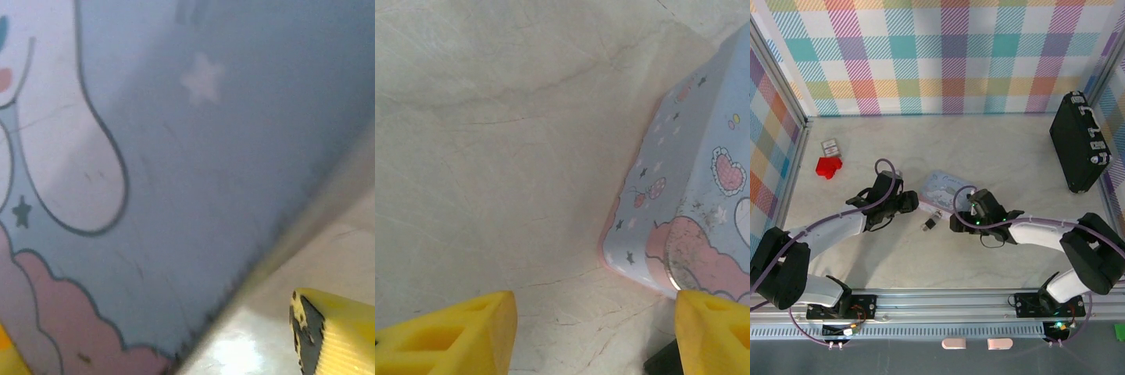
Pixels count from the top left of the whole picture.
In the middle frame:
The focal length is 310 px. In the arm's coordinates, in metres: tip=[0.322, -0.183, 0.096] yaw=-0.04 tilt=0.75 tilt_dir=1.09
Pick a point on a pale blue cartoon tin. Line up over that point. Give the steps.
Pale blue cartoon tin: pixel (741, 175)
Going straight down, the gripper lands at: (540, 286)
Offset right in the picture ≈ 0.062 m
Offset up in the picture ≈ 0.047 m
Picture right, in the arm's axes = (cos(yaw), sin(yaw)) = (cos(-0.04), sin(-0.04)) = (0.999, -0.040)
Picture up, in the arm's axes = (-sin(yaw), cos(yaw)) = (0.040, 0.999)
Move = offset right · picture right + offset up · picture up = 0.062 · (0.999, -0.040) + 0.047 · (0.040, 0.999) = (0.064, 0.044) m
New position = tip + move = (0.322, -0.183) + (0.064, 0.044) = (0.386, -0.139) m
Length of the move = √(0.064² + 0.044²) = 0.078 m
Already lined up (within 0.02 m)? 0.078 ≥ 0.02, so no
